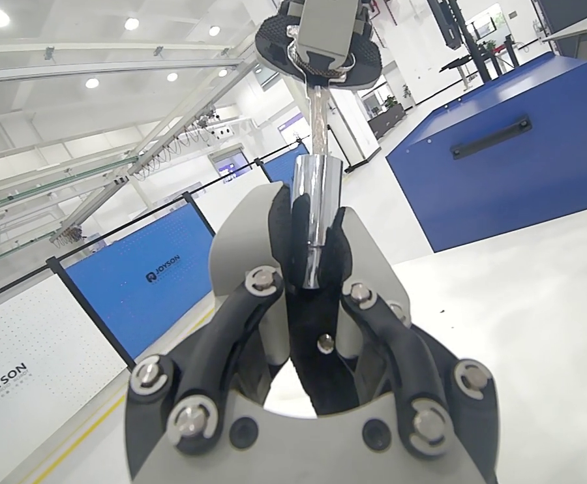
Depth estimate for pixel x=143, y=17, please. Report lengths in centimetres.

426.1

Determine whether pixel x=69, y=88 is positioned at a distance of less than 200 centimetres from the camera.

no

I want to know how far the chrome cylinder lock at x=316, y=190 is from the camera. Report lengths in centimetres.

11.1

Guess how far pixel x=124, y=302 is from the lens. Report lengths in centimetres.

324.6

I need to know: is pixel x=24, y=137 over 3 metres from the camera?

yes

